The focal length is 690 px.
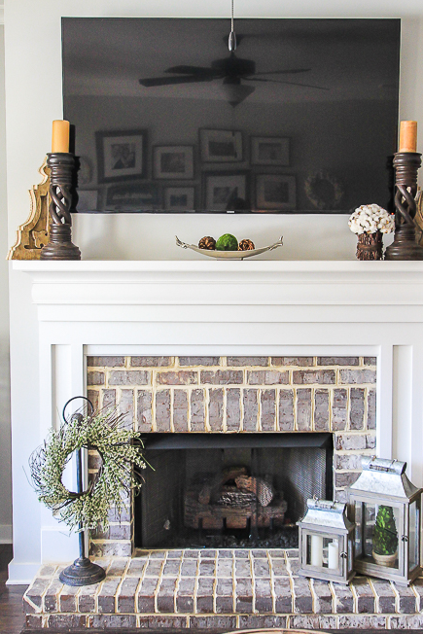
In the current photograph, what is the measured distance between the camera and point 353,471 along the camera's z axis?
3009 millimetres

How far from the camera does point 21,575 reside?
10.5 feet

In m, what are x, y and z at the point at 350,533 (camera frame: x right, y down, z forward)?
(0.57, 0.88, 2.79)

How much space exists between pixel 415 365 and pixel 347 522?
73 centimetres

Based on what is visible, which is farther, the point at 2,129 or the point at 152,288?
the point at 2,129

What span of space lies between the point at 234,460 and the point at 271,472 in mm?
179

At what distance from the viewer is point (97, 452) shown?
3.01 meters

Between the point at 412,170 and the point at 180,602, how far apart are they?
1.99 metres

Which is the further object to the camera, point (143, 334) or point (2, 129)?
point (2, 129)

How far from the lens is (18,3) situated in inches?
121

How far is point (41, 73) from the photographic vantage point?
3100 millimetres

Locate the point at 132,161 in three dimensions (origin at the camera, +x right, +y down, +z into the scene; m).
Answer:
(-0.34, -0.67, 3.02)

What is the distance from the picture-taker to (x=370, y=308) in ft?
9.63

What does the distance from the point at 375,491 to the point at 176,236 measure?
138 centimetres

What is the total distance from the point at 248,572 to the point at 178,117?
1.96 m

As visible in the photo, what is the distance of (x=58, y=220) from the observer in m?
2.95

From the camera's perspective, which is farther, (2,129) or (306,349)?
(2,129)

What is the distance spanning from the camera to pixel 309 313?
2.94 m

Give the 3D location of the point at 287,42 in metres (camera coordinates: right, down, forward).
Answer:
(0.33, -1.17, 2.94)

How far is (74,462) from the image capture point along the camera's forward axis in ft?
10.0

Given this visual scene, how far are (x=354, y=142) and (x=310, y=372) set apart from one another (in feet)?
3.34
